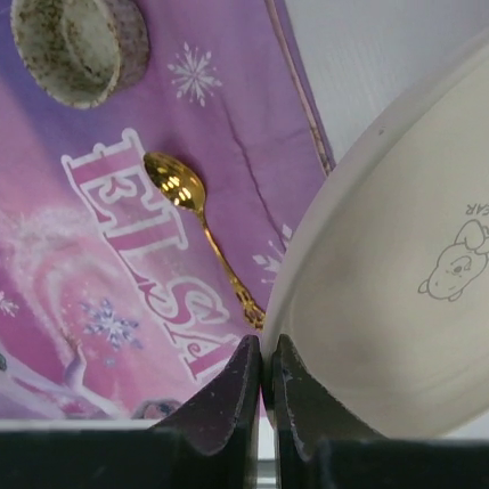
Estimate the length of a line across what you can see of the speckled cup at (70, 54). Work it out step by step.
Real span: about 7.6 cm
Edge pixels: (19, 54), (148, 54)
Apparent span = 148 - 19 = 129 px
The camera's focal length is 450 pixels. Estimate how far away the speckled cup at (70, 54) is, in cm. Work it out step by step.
Depth = focal length * real span / apparent span = 450 * 7.6 / 129 = 26.5 cm
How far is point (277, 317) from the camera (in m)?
0.13
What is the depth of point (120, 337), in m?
0.43
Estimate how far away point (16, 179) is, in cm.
36.6
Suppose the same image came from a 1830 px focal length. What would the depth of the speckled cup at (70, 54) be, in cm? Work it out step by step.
Depth = focal length * real span / apparent span = 1830 * 7.6 / 129 = 107.8 cm
